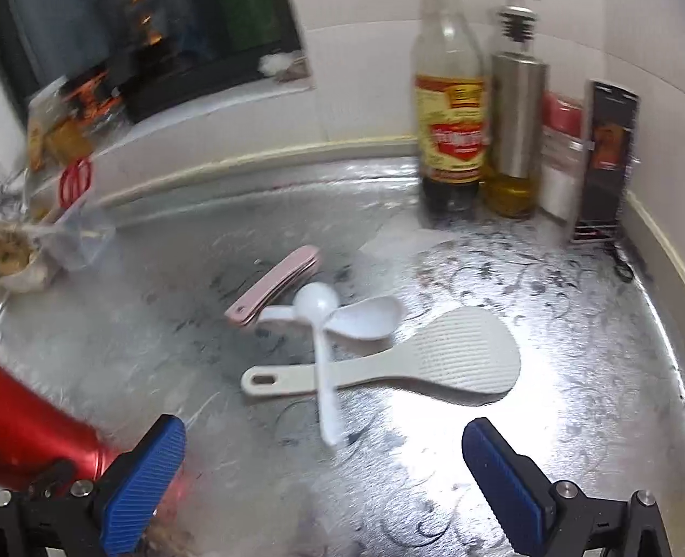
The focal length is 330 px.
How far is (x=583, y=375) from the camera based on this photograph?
0.634 ft

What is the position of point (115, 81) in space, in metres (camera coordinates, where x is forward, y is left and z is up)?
(0.371, 0.347, 0.331)

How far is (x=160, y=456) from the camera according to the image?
8.1 centimetres

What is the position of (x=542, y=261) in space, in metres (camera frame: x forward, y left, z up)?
(0.274, -0.188, 0.021)

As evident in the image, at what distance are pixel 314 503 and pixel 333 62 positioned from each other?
389mm

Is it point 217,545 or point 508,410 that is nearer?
point 217,545

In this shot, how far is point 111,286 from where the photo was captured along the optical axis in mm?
343

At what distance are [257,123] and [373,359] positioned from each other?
299 millimetres

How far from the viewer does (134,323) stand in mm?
291

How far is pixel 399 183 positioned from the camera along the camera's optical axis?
0.381m

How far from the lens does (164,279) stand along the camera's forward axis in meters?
0.331

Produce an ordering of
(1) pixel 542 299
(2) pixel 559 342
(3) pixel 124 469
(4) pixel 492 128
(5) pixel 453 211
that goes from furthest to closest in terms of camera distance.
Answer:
(5) pixel 453 211 → (4) pixel 492 128 → (1) pixel 542 299 → (2) pixel 559 342 → (3) pixel 124 469

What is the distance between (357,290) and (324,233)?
0.281ft

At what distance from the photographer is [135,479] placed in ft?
0.213

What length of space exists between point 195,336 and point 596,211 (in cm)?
40.5

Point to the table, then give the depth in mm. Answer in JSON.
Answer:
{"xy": [558, 371], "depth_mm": 200}

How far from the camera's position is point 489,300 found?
0.827 feet

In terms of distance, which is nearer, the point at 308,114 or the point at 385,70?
the point at 385,70
